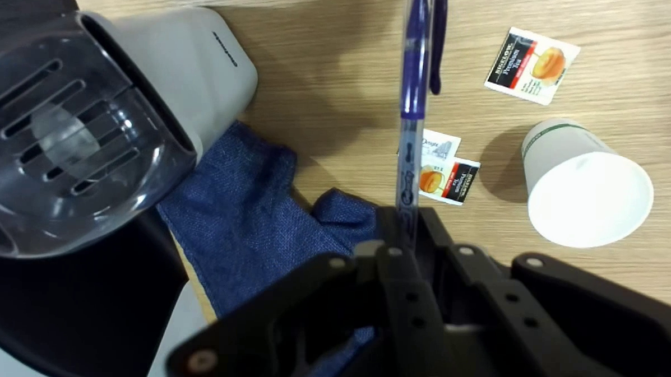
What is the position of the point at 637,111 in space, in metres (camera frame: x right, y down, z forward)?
(0.281, -0.072, 0.388)

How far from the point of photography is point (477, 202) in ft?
1.54

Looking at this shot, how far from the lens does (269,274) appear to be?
54.0 centimetres

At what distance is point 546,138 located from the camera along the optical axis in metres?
0.37

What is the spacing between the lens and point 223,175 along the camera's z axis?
1.639 feet

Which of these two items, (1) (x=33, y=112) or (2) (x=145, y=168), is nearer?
(1) (x=33, y=112)

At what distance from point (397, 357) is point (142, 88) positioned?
22.7cm

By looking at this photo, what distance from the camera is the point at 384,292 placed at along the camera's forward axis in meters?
0.10

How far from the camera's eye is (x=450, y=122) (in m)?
0.42

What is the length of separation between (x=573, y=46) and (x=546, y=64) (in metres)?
0.02

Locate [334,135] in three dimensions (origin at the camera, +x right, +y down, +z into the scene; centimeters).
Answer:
(-0.2, -5.9, 45.8)

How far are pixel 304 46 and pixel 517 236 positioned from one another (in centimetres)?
32.3

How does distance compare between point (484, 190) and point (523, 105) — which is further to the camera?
point (484, 190)

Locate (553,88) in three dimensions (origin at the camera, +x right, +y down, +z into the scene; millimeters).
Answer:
(203, -93, 387)

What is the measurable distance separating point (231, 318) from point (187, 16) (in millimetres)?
334

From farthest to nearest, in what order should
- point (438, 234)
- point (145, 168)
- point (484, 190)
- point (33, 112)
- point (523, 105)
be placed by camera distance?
point (484, 190) → point (523, 105) → point (145, 168) → point (33, 112) → point (438, 234)

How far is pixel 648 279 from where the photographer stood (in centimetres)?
48.8

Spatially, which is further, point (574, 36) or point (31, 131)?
point (574, 36)

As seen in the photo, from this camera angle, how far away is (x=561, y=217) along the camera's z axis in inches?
13.52

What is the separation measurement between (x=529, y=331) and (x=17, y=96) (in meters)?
0.26

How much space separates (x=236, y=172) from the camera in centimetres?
48.4

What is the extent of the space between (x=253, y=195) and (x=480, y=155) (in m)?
0.27

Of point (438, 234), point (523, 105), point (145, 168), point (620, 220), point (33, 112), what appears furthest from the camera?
point (523, 105)
